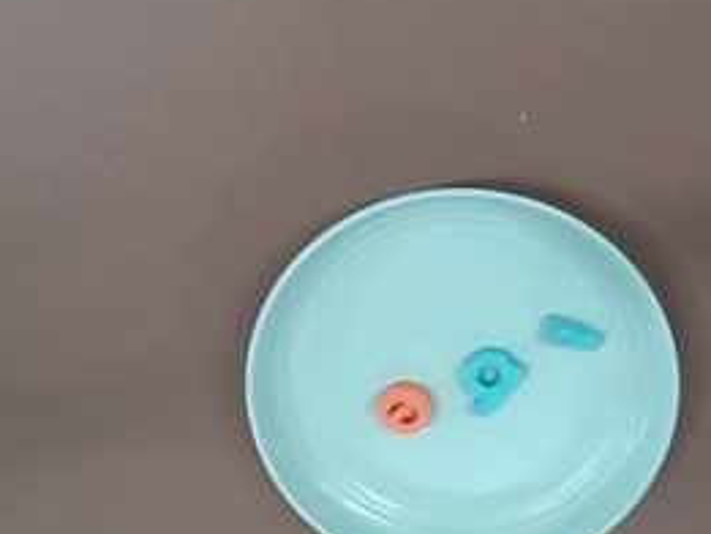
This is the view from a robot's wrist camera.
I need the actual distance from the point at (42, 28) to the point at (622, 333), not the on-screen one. I'd say 29.8 centimetres.
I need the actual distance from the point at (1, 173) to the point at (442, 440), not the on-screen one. I'd say 24.5 centimetres.
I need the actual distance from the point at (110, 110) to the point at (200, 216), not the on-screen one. I'd say 6.3 centimetres.
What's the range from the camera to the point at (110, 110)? I'd say 48.8 centimetres.
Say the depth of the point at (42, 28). Depth: 47.9 centimetres.
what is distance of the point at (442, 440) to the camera Roughly 51.7 centimetres from the viewpoint.
